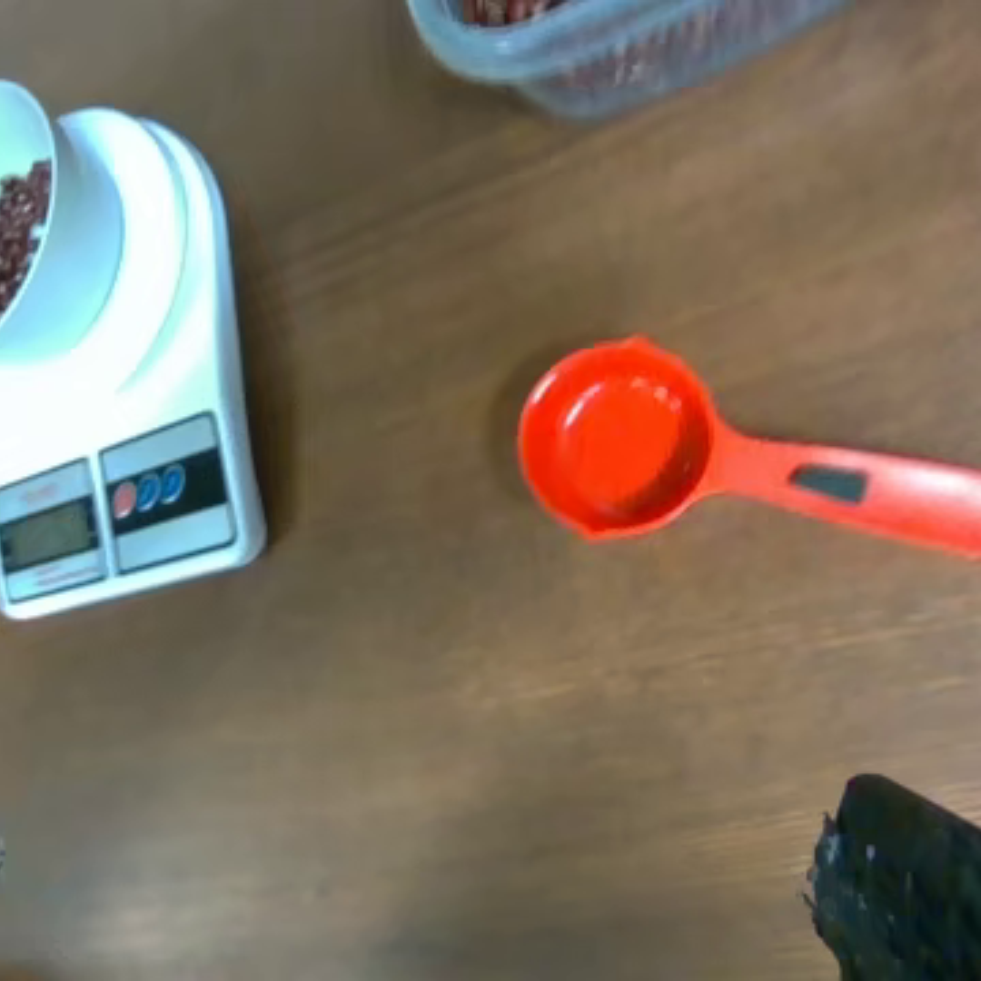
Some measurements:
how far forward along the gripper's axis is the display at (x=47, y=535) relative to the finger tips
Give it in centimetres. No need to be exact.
28 cm or so.
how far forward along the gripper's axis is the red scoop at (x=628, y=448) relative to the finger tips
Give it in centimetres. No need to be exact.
19 cm or so.
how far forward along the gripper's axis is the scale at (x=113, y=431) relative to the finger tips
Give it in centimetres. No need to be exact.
29 cm or so.
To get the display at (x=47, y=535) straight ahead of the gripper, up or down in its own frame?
You'd move down.
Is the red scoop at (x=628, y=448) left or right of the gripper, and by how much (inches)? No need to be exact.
That's 3 in right.
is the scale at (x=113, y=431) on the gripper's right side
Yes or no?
no
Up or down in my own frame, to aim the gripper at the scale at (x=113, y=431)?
It's down.
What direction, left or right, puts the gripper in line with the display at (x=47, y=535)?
I'm going with left.
